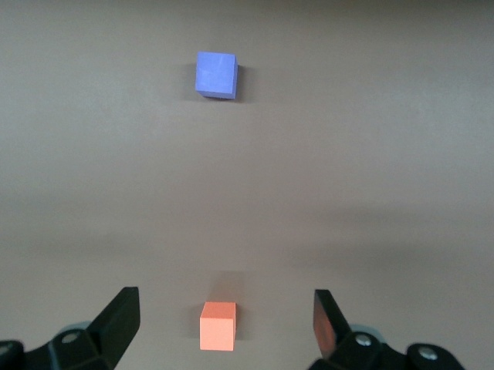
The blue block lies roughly thirty-nine centimetres from the fingertips.
